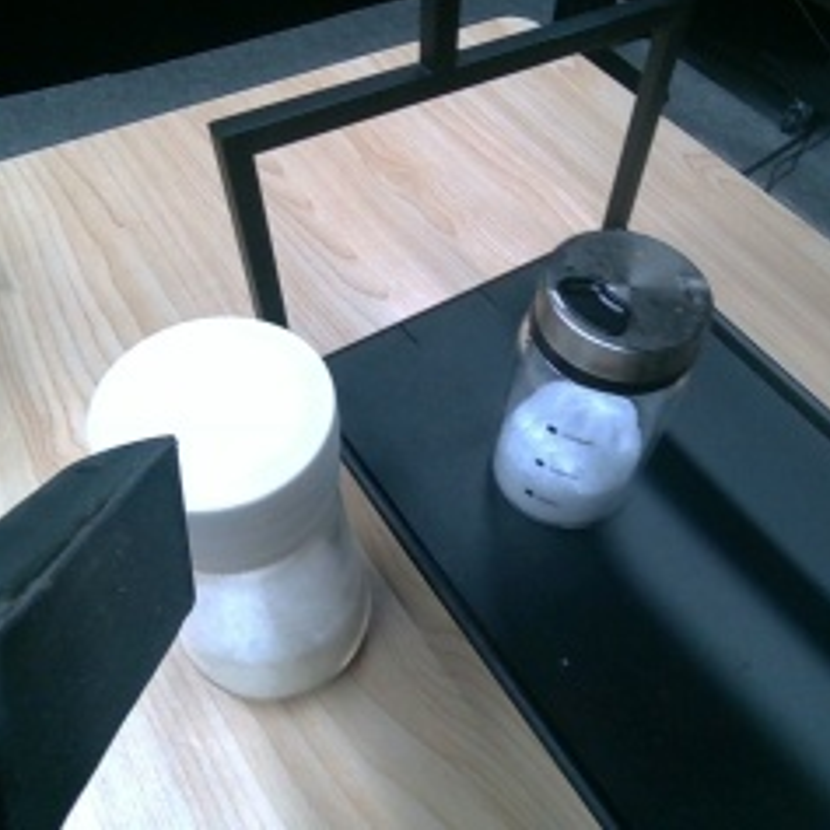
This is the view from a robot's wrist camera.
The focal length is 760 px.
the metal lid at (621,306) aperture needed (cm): 5
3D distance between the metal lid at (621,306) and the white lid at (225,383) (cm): 12
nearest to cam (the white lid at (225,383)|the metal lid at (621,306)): white lid
